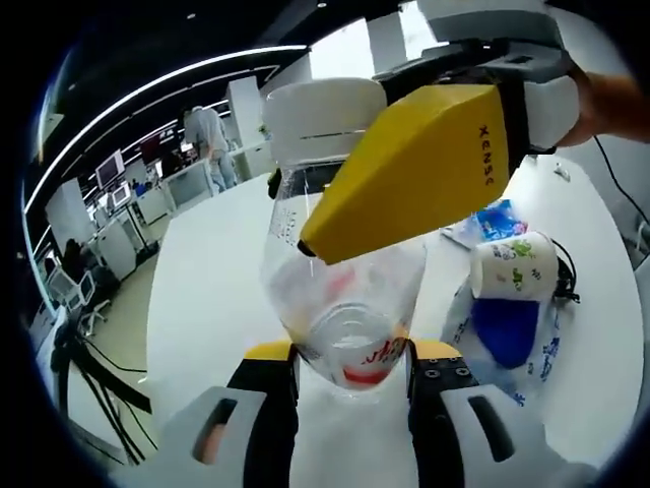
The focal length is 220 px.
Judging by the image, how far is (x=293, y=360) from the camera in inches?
3.44

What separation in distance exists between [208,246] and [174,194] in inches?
65.54

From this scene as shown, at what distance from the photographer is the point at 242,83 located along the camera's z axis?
3589mm

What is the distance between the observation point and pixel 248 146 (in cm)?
259.6

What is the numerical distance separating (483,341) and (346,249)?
0.18 m

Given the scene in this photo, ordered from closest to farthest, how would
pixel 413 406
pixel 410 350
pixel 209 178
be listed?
1. pixel 413 406
2. pixel 410 350
3. pixel 209 178

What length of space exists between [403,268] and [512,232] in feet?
0.95

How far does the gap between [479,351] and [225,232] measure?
48.2 centimetres

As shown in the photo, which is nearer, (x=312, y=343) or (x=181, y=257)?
(x=312, y=343)

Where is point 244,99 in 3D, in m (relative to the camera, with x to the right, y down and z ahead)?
(-2.477, -3.677, 3.825)

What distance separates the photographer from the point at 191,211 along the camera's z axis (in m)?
0.61

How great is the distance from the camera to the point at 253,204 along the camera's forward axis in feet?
1.70

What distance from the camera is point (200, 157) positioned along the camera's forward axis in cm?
171.5

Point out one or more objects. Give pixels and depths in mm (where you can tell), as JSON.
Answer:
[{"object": "clear bottle", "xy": [340, 295]}, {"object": "green-printed white cup", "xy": [513, 266], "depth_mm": 143}]

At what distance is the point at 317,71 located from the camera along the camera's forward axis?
312.2 centimetres

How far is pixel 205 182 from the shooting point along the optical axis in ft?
5.20

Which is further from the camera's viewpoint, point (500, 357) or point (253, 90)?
point (253, 90)

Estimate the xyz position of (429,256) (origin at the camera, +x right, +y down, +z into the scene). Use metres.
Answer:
(0.108, 0.008, 0.266)
